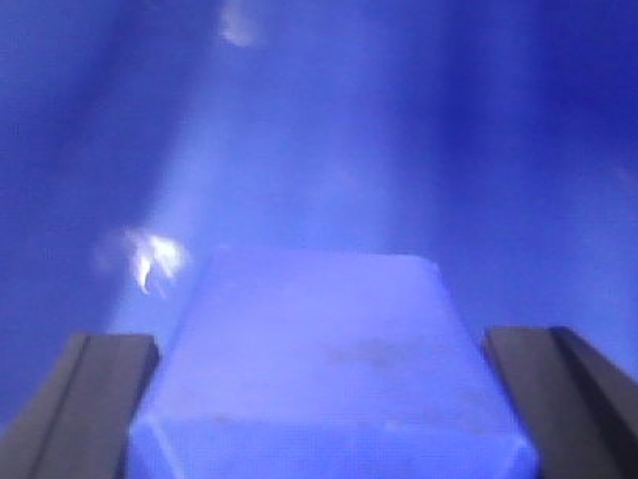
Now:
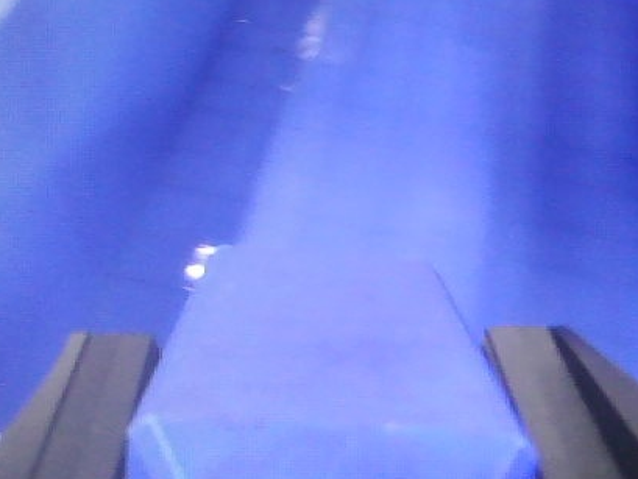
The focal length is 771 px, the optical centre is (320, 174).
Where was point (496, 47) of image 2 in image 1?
[404, 23]
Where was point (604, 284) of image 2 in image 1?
[506, 252]
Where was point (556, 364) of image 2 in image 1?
on the gripper
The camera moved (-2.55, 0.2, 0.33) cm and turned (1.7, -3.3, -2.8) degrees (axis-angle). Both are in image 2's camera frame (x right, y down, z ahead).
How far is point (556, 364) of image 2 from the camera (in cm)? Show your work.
In image 1: it moves with the camera, so can't triangulate
Depth by eye ≈ 10.3 cm
